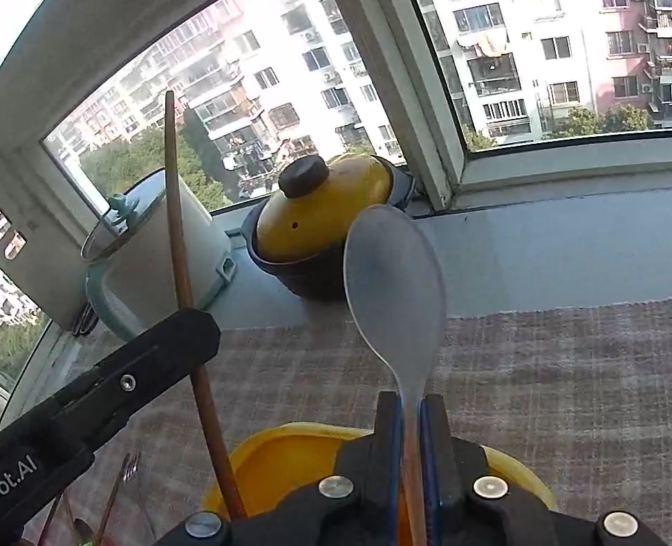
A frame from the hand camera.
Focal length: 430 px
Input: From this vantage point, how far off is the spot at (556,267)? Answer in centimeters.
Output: It's roughly 33.8 centimeters from the lens.
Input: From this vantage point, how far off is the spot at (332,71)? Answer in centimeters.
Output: It's roughly 44.0 centimeters from the lens.
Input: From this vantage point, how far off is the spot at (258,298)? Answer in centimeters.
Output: It's roughly 50.1 centimeters from the lens.
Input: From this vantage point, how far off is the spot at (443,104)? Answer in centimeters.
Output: It's roughly 40.9 centimeters from the lens.
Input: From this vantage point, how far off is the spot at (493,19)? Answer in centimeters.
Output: It's roughly 33.9 centimeters from the lens.
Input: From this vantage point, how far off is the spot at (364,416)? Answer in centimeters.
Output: It's roughly 32.3 centimeters from the lens.
